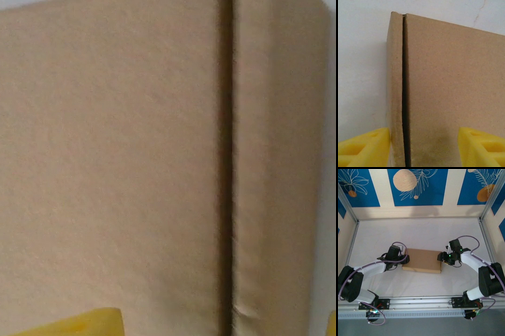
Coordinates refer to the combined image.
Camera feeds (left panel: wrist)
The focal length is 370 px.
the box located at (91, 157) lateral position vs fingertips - 4.6 cm left
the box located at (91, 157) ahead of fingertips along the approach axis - 4.8 cm
